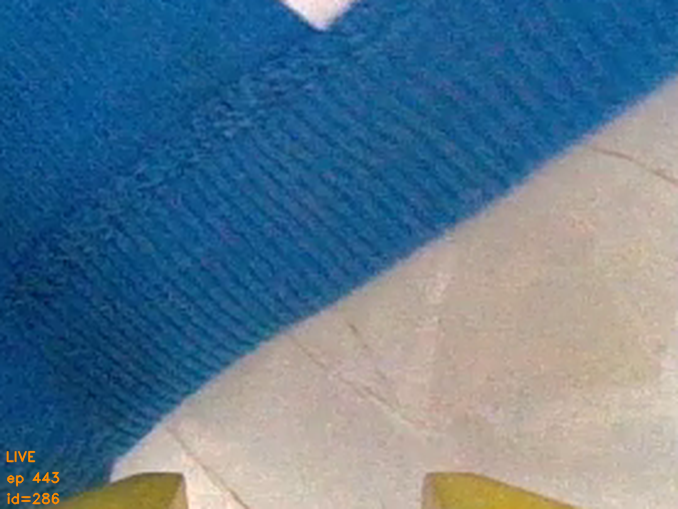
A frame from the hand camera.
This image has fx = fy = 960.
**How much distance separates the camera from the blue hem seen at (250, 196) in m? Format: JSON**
{"answer_m": 0.084}

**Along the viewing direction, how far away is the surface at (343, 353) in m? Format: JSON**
{"answer_m": 0.098}

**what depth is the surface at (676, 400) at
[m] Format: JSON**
{"answer_m": 0.095}

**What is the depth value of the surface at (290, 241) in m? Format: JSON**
{"answer_m": 0.087}

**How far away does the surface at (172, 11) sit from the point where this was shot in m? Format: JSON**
{"answer_m": 0.078}

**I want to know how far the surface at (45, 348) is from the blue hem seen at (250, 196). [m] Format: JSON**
{"answer_m": 0.028}

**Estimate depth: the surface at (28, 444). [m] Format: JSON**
{"answer_m": 0.091}

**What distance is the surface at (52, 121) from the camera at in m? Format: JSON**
{"answer_m": 0.084}

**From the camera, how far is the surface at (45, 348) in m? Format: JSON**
{"answer_m": 0.095}

